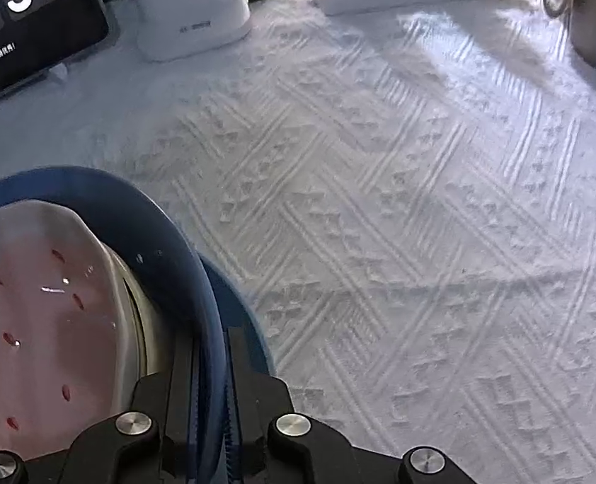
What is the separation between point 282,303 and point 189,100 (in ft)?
0.56

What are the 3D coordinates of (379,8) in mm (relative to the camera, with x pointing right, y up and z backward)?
(77, 190, -323)

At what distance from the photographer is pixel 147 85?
0.31 meters

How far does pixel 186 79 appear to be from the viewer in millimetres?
310

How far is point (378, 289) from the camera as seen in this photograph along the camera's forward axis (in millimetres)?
214

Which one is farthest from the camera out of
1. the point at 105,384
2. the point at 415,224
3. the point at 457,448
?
the point at 415,224

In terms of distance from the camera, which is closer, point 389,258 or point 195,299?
point 195,299

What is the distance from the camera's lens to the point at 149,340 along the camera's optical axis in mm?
105

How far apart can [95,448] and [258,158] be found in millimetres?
216

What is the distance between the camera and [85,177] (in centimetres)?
13.6

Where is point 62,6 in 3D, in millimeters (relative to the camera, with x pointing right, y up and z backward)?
(-201, 213, -306)

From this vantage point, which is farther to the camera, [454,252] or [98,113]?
[98,113]

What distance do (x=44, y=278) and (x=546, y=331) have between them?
22.8 centimetres

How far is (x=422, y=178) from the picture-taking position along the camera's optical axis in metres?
0.24

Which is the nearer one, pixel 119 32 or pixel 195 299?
pixel 195 299

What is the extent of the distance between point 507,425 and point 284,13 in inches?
13.41

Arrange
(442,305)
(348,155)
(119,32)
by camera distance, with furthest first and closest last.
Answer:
(119,32), (348,155), (442,305)

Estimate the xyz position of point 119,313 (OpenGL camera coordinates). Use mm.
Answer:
(-43, -18, -99)

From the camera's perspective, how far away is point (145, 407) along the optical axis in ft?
0.27

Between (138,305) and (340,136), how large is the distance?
188 mm

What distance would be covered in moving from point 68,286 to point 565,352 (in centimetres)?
22.7

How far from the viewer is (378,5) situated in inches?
12.70

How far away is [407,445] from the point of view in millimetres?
176
